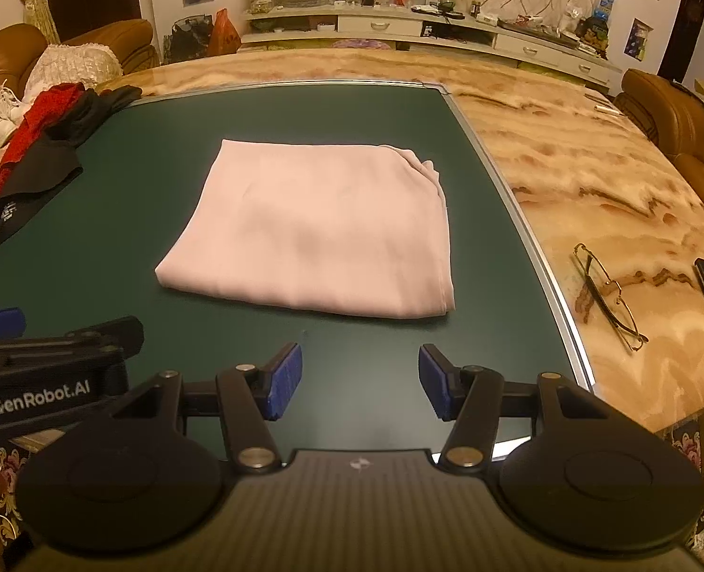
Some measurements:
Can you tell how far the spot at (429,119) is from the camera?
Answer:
Looks like 42.2 centimeters.
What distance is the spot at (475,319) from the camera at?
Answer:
Roughly 25.5 centimeters from the viewpoint.
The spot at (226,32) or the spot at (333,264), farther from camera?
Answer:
The spot at (226,32) is more distant.
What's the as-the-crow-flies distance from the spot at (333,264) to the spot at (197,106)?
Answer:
It's about 39.9 centimeters.
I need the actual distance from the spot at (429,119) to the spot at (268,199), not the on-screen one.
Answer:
Around 25.4 centimeters, point to point.
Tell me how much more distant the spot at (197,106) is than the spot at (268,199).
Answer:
15.1 centimeters behind.
